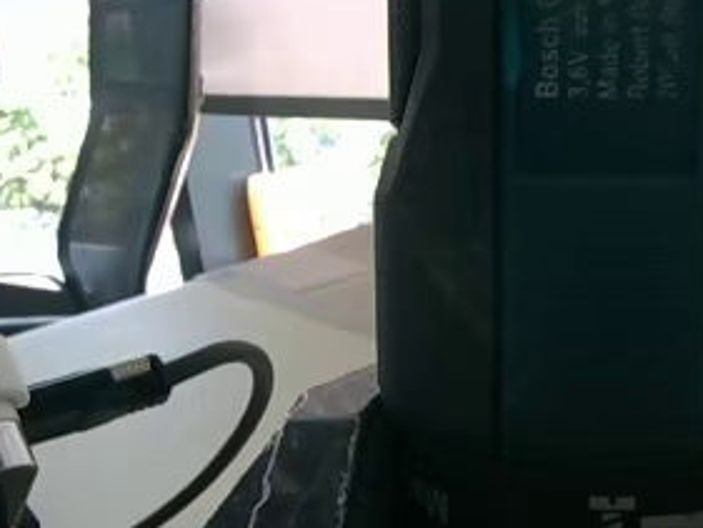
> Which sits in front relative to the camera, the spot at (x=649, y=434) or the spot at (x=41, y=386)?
Of the spot at (x=649, y=434) and the spot at (x=41, y=386), the one in front from the camera's view is the spot at (x=649, y=434).
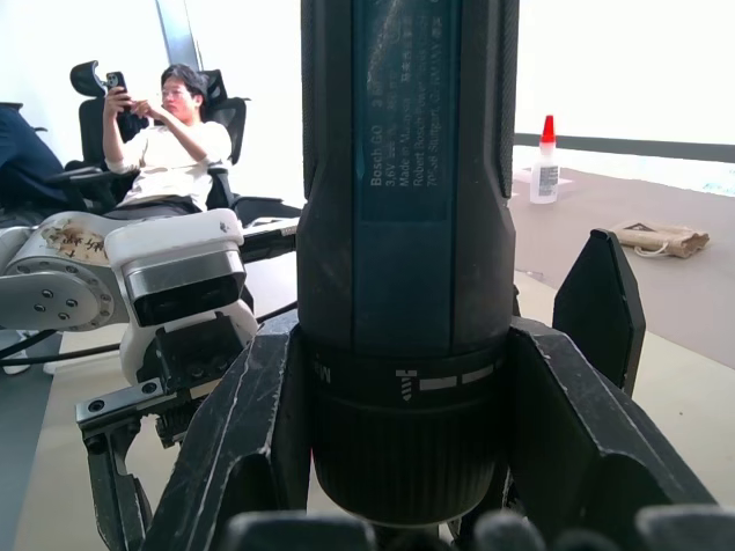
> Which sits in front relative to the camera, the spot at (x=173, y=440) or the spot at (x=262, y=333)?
Of the spot at (x=173, y=440) and the spot at (x=262, y=333), the one in front from the camera's view is the spot at (x=262, y=333).
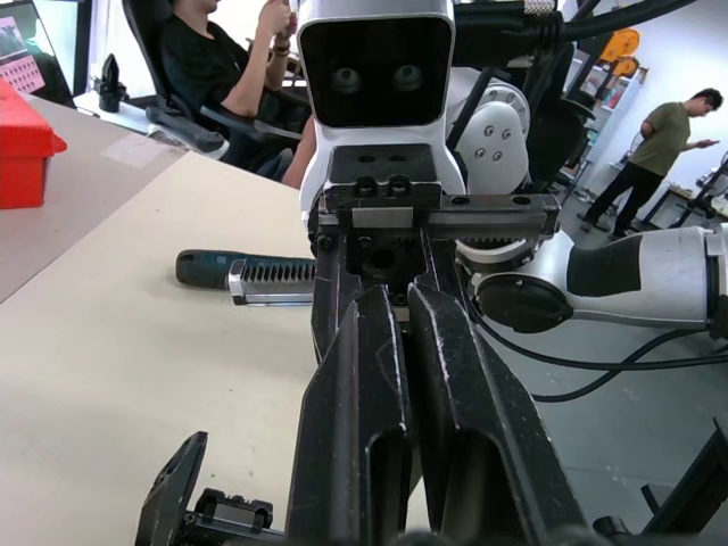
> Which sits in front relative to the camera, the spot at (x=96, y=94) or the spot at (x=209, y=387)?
Of the spot at (x=96, y=94) and the spot at (x=209, y=387), the one in front from the camera's view is the spot at (x=209, y=387).
